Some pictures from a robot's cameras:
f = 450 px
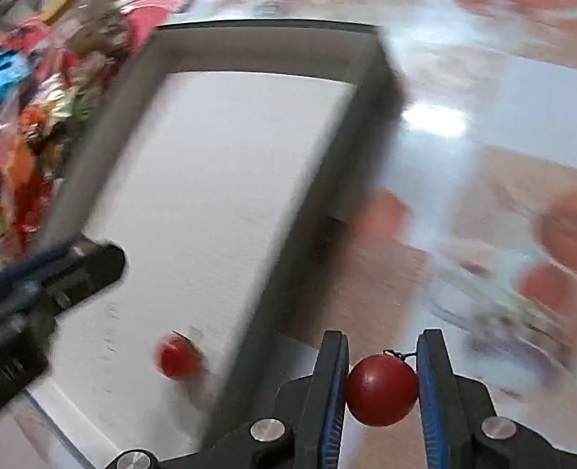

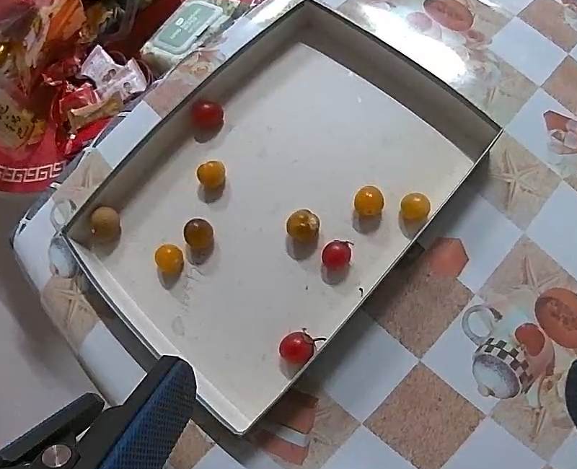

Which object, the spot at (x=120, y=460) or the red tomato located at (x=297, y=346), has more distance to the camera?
the red tomato located at (x=297, y=346)
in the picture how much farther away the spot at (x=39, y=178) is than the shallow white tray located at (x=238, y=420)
33.0 cm
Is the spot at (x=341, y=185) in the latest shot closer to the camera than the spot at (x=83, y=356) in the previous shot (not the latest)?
no
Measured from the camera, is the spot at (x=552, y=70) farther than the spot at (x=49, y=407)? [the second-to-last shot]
no
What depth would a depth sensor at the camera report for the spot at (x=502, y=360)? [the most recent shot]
28.7 cm
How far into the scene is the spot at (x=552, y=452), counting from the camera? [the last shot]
26.0 cm
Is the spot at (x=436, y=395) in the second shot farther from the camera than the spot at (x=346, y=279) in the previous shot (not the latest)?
yes
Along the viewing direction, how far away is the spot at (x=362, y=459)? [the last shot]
28.4 cm
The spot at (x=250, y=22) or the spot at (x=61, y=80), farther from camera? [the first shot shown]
the spot at (x=61, y=80)
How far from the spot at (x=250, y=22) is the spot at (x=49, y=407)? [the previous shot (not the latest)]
29.4 cm
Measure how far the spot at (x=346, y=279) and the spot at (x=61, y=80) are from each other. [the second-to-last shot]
80.8 cm
